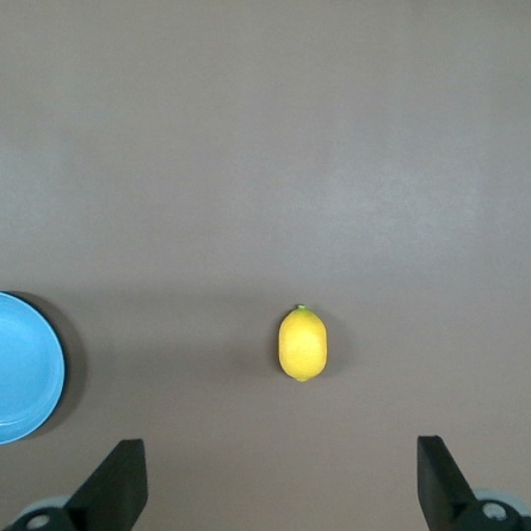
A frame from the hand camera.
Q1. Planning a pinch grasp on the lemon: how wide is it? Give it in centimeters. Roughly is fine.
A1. 6 cm

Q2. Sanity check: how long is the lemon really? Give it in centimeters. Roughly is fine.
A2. 9 cm

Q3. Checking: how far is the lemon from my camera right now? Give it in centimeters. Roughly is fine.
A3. 55 cm

